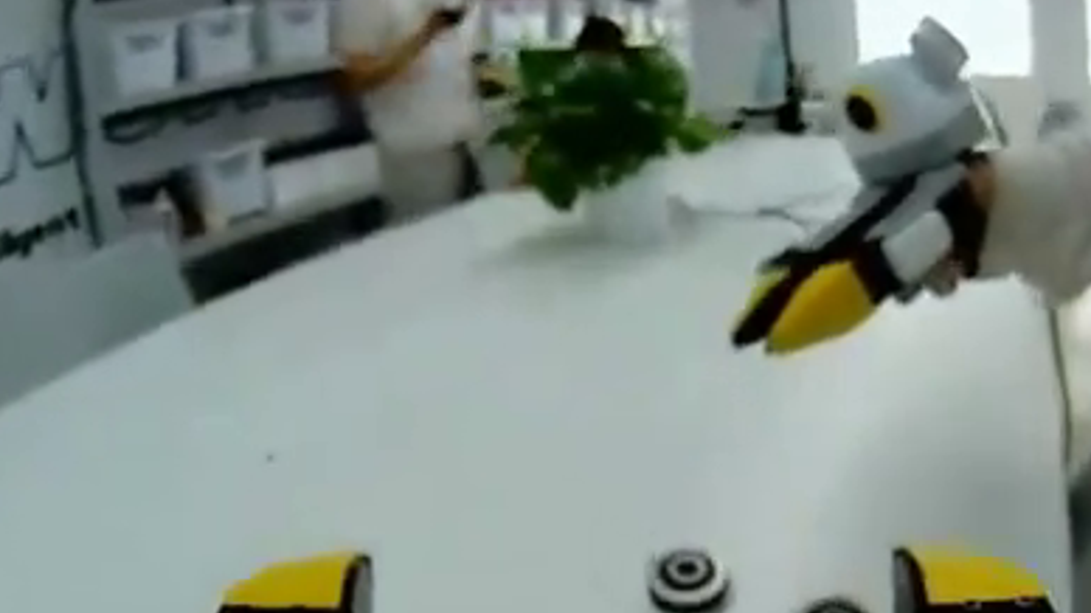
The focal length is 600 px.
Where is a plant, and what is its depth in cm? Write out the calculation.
Position in the image: (594, 116)
Edges: (509, 147), (684, 70)
Size in the image = sqrt((684 - 509)**2 + (147 - 70)**2) = 191 px
True size ~ 29.0 cm
Distance = focal length * true size / size in the image = 600 * 29.0 / 191 = 91.1 cm
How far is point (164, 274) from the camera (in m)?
0.90
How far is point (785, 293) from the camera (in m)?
0.29
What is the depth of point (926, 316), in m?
0.58
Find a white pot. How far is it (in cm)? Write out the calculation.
Position in the image: (631, 215)
Edges: (593, 231), (669, 195)
Size in the image = sqrt((669 - 593)**2 + (231 - 195)**2) = 84 px
True size ~ 13.3 cm
Distance = focal length * true size / size in the image = 600 * 13.3 / 84 = 95.0 cm
